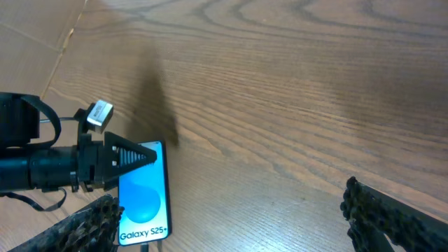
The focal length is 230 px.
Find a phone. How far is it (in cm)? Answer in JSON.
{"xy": [143, 193], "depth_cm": 35.0}
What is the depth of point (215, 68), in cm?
39.1
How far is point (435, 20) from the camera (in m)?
0.253
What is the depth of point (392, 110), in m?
0.250
